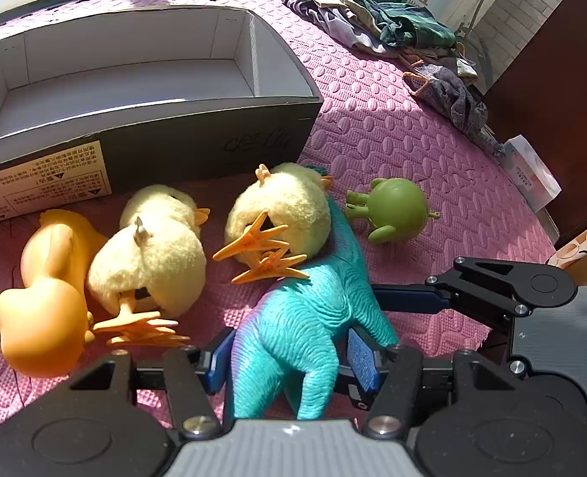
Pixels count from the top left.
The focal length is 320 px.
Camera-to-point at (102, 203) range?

17.9 cm.

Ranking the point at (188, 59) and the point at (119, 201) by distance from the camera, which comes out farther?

The point at (188, 59).

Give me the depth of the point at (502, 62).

78.9 cm.

